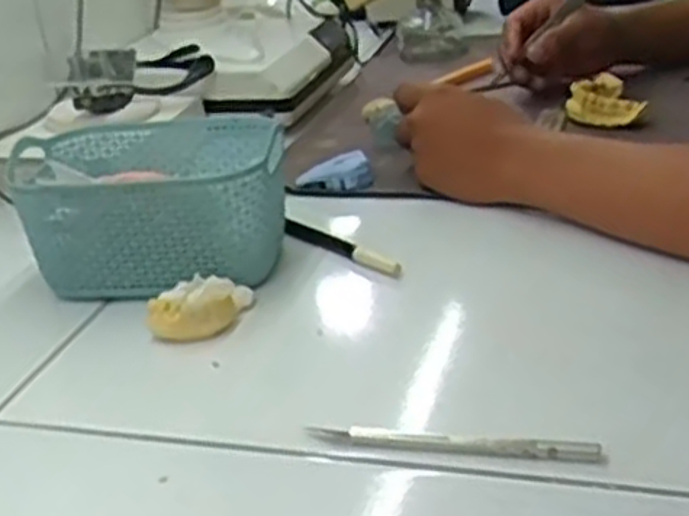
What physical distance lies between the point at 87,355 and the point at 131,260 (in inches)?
4.77

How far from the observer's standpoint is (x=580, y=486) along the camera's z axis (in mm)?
417

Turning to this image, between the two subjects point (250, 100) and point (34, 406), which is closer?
point (34, 406)

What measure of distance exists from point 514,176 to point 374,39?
0.594 m

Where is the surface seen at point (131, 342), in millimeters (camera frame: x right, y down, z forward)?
(-151, 60, 684)

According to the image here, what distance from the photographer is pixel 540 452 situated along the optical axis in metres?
0.432

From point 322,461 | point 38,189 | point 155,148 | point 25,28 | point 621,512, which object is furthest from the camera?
point 25,28

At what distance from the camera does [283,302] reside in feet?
2.227

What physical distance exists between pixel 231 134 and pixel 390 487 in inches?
12.59

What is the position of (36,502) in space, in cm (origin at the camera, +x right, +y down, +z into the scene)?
(-14.5, 11.5, 45.6)

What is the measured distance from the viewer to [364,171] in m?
0.734

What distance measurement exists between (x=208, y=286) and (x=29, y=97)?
0.358m

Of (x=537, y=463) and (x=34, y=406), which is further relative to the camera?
(x=34, y=406)

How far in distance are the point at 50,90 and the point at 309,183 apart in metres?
0.269

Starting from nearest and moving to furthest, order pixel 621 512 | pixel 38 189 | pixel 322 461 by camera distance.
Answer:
pixel 621 512 → pixel 322 461 → pixel 38 189

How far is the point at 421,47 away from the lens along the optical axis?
1056 millimetres

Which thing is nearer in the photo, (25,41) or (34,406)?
(34,406)

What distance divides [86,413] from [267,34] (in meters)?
0.489

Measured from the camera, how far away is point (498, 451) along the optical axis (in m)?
0.437

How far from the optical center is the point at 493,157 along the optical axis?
2.211 feet

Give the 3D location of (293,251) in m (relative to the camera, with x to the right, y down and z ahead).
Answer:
(-0.035, -0.005, 0.667)

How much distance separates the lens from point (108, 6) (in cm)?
96.2

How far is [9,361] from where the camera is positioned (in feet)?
2.166
